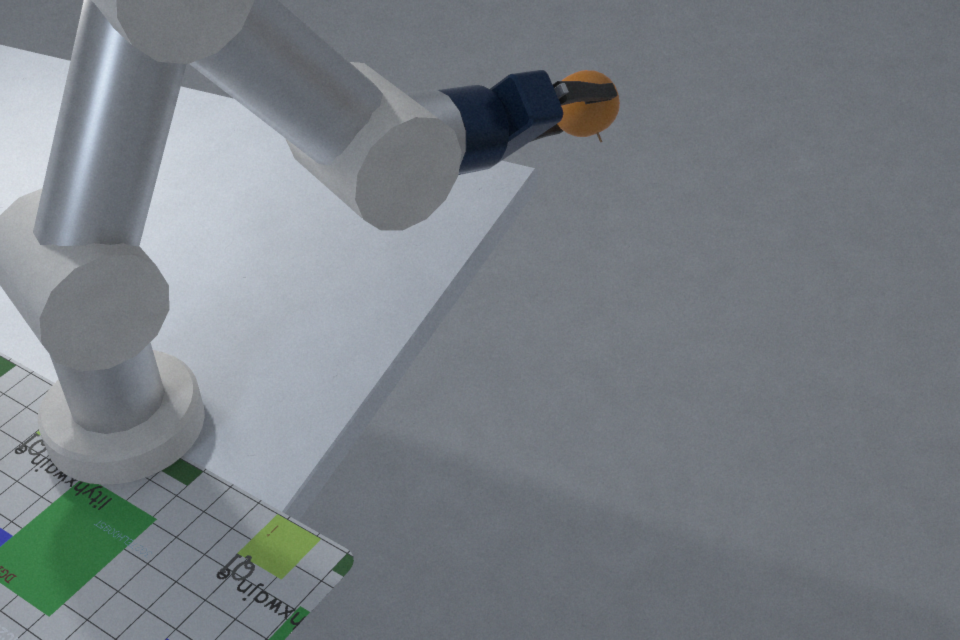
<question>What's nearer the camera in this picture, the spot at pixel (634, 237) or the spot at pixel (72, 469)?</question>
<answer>The spot at pixel (72, 469)</answer>
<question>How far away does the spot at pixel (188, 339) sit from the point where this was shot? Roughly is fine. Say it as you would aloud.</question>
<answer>Forty-seven inches</answer>
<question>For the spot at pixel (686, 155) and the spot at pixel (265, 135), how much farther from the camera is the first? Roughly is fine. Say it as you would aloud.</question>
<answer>Fifty-three inches</answer>
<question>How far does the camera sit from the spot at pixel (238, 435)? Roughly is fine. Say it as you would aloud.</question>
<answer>Forty-three inches</answer>
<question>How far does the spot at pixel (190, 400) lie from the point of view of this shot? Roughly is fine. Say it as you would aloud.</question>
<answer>Forty-three inches</answer>
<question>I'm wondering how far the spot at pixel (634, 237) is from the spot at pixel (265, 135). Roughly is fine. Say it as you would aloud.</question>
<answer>Fifty inches</answer>
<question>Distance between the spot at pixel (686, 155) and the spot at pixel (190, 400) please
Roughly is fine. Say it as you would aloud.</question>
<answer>Seventy-four inches</answer>
